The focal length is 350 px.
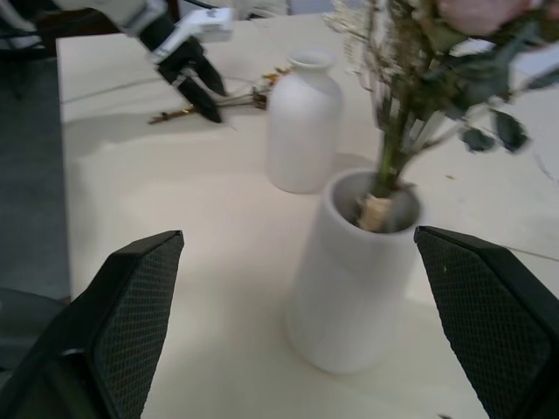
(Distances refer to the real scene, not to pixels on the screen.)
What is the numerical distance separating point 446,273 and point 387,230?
111 millimetres

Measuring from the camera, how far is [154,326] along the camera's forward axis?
78 mm

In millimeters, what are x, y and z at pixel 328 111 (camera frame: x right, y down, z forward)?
(49, -89, 313)

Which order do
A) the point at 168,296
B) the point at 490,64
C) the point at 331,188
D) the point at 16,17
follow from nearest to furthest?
the point at 168,296 → the point at 490,64 → the point at 331,188 → the point at 16,17

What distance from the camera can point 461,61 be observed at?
0.131 metres

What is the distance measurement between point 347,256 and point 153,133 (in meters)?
0.351

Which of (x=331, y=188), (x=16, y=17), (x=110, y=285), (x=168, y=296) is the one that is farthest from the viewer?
(x=16, y=17)

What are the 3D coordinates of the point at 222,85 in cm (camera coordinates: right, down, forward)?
(-7.2, -16.9, 47.0)

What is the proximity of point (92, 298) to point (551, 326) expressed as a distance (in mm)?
79

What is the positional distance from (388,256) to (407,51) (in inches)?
3.66

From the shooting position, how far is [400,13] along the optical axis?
0.138 m

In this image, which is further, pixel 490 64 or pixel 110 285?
pixel 490 64

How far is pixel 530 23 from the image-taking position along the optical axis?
120mm

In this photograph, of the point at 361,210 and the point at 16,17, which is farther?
the point at 16,17

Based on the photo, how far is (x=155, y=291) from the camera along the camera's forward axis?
7.8 centimetres

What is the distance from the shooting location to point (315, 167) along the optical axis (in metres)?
0.350

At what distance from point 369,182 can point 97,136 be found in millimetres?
378

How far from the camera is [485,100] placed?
13.3cm

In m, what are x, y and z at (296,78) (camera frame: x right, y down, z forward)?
(0.019, -0.115, 0.306)

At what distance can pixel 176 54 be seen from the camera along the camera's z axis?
400 millimetres

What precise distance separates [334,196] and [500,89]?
91 millimetres

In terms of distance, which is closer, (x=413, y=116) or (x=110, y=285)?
(x=110, y=285)

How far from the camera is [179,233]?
0.092 m
